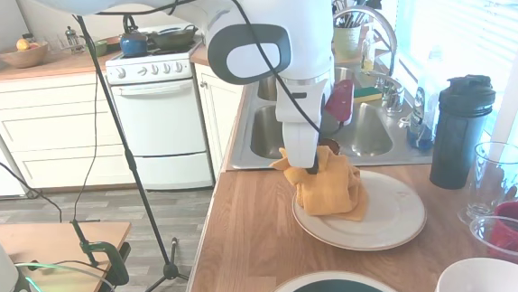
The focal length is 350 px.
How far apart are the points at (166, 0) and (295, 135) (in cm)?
27.0
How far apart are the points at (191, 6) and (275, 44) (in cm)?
16.5
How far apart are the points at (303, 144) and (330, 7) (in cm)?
18.4
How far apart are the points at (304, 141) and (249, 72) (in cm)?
12.6
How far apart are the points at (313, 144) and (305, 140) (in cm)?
1.4
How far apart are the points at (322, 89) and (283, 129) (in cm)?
7.9
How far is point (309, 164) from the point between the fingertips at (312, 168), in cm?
14.8
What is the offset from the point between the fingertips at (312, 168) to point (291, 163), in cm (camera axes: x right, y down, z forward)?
-5.8, -0.9, -13.6
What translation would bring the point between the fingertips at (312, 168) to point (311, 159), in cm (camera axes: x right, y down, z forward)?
-3.0, -1.4, -15.0
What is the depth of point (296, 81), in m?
0.504
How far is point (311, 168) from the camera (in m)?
0.664
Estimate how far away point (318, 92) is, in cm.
50.0
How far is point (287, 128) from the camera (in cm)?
51.2
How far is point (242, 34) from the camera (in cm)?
44.1
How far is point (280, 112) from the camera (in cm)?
50.1
